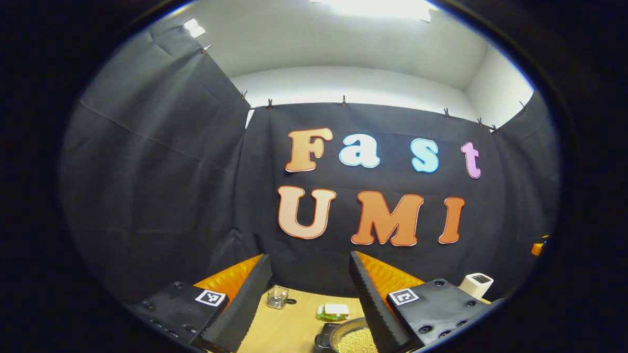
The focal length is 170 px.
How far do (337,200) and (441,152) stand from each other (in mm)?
748

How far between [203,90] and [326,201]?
0.991 meters

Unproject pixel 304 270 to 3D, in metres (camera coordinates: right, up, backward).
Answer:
(-0.046, -0.591, -0.789)

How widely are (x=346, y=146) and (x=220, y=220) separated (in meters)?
0.886

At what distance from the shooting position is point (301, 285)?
30.02 inches

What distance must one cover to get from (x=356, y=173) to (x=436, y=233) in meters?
0.614

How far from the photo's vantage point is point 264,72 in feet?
9.079

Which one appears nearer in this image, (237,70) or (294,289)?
(294,289)

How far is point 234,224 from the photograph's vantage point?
911 millimetres

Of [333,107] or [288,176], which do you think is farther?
[333,107]

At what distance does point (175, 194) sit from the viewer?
516mm

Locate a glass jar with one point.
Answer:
(277,297)

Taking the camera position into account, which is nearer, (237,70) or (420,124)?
(420,124)

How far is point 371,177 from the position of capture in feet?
2.887

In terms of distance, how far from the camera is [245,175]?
1.020 m

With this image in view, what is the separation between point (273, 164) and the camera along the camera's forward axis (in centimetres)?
107.9

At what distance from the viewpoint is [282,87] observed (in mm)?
2504

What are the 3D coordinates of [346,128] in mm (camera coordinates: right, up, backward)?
(219, 358, -1049)
